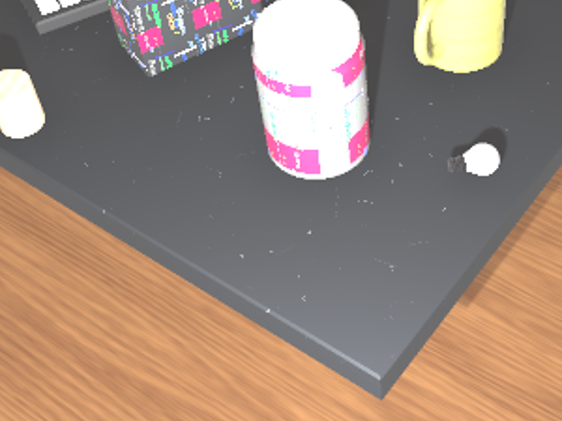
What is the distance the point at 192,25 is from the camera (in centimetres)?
83.1

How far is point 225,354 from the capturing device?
5.031ft

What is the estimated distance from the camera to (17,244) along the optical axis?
67.88 inches

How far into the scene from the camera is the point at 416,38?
29.61 inches

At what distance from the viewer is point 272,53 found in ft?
2.170
